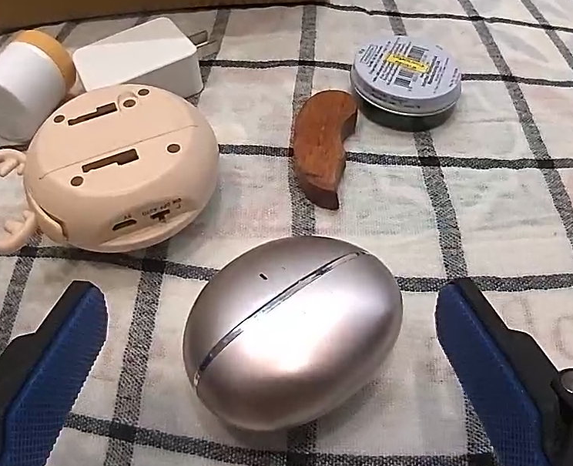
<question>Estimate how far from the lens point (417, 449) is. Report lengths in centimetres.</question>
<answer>12.3 centimetres</answer>
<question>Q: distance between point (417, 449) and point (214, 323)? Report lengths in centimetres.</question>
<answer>6.8 centimetres</answer>
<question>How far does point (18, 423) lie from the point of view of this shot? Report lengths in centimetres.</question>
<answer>6.9 centimetres</answer>
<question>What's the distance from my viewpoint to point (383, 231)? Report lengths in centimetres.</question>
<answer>16.7 centimetres</answer>
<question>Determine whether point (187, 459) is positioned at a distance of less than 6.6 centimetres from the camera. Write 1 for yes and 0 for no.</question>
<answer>0</answer>
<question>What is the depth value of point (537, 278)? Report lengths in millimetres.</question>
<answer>152 millimetres</answer>
